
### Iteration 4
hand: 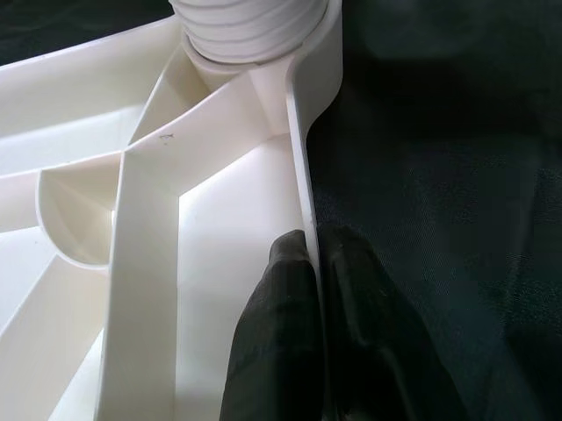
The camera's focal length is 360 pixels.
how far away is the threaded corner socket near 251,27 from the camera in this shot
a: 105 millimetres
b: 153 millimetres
a: 105 millimetres
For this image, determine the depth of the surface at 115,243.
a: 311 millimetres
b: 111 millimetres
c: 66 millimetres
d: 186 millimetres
b: 111 millimetres

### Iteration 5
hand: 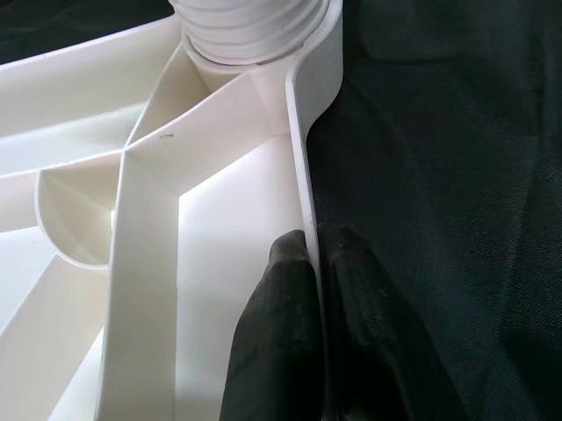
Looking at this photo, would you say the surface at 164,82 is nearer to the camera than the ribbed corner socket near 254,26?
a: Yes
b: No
b: No
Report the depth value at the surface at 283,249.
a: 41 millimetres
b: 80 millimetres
b: 80 millimetres
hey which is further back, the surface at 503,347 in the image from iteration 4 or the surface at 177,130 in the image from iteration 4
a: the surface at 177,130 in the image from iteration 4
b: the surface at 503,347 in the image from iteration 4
a: the surface at 177,130 in the image from iteration 4
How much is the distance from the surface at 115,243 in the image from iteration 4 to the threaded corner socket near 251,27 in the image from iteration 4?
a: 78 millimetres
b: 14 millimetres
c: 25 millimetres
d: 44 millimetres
a: 78 millimetres

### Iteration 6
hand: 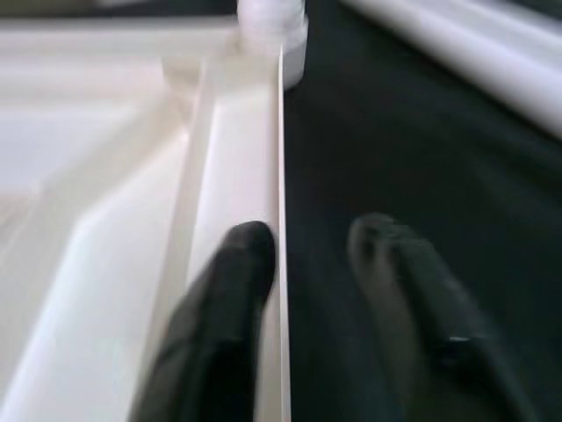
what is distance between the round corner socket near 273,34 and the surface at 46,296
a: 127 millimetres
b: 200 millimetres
b: 200 millimetres
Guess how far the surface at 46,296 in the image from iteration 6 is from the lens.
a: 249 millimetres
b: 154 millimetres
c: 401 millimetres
b: 154 millimetres
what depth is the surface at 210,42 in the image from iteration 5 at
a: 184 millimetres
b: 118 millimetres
b: 118 millimetres
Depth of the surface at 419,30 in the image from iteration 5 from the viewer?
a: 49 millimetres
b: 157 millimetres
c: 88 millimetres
b: 157 millimetres
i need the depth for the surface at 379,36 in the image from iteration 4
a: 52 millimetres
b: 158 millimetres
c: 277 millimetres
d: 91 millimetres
b: 158 millimetres
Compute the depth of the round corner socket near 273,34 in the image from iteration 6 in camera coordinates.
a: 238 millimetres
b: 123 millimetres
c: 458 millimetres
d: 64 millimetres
a: 238 millimetres
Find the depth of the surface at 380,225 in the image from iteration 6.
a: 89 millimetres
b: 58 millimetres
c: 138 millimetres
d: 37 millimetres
a: 89 millimetres
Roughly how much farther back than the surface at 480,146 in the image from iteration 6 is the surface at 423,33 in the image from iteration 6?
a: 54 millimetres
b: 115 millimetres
a: 54 millimetres
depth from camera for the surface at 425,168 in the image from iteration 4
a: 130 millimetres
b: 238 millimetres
a: 130 millimetres
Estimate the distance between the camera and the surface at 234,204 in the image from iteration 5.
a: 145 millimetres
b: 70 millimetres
a: 145 millimetres
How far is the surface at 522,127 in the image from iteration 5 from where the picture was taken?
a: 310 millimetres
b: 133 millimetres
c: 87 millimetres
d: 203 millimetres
b: 133 millimetres
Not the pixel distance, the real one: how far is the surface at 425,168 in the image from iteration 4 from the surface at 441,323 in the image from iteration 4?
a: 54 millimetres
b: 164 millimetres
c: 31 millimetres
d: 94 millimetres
a: 54 millimetres
